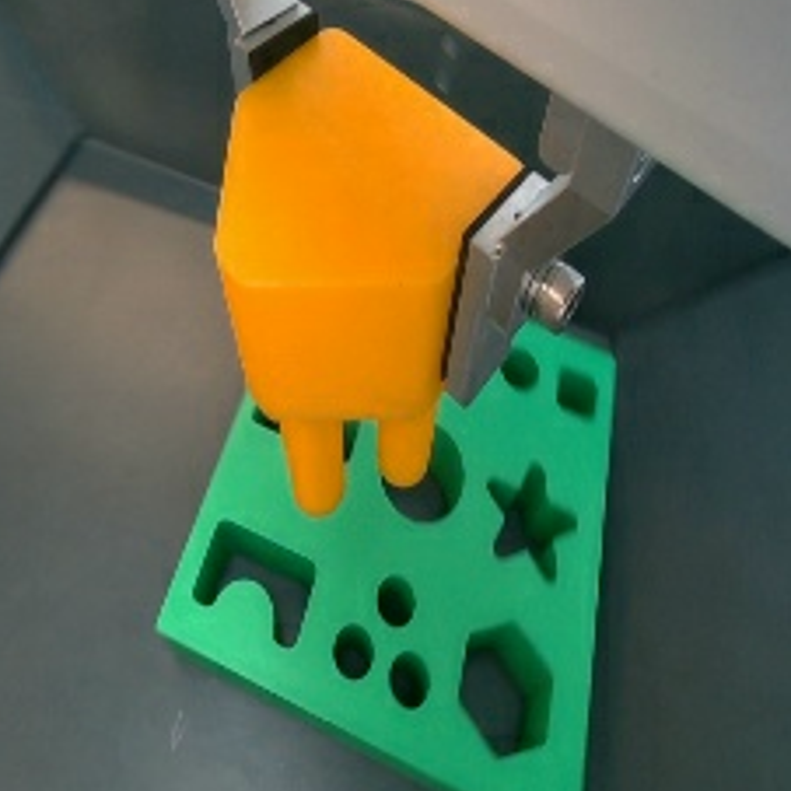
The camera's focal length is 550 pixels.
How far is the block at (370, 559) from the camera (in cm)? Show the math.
True size ≈ 23.7 cm
Opposite edges: (189, 545), (598, 578)
Size in pixels = √((598 - 189)² + (578 - 545)²) = 410 px
Depth = focal length · true size / size in pixels = 550 · 23.7 / 410 = 31.8 cm
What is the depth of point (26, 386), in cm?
40.3
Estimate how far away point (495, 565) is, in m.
0.32
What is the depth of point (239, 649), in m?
0.29
